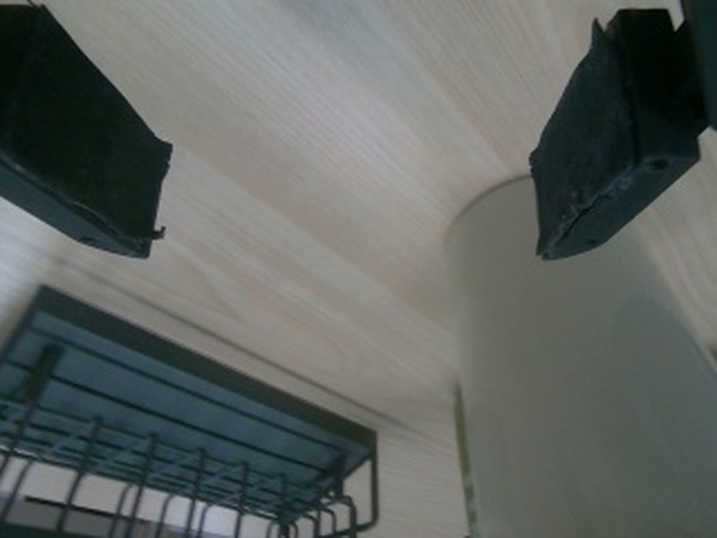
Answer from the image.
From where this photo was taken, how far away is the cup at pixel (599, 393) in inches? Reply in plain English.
It's about 4.7 inches away.

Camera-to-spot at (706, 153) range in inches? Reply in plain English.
Close to 6.9 inches.

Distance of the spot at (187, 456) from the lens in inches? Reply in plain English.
Close to 11.9 inches.

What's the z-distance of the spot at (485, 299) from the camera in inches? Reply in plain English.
About 6.4 inches.

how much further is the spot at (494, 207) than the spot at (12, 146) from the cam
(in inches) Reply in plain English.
Looks like 4.6 inches.

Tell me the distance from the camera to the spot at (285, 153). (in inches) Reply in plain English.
7.1 inches or so.

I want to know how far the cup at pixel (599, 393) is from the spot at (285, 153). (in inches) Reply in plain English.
That's roughly 5.1 inches.

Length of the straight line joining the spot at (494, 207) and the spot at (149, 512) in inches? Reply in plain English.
I get 18.7 inches.

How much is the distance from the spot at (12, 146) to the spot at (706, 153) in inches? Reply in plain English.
8.3 inches

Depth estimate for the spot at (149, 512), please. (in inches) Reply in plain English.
I'd estimate 19.2 inches.

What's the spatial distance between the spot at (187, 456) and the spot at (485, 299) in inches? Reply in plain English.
~8.9 inches

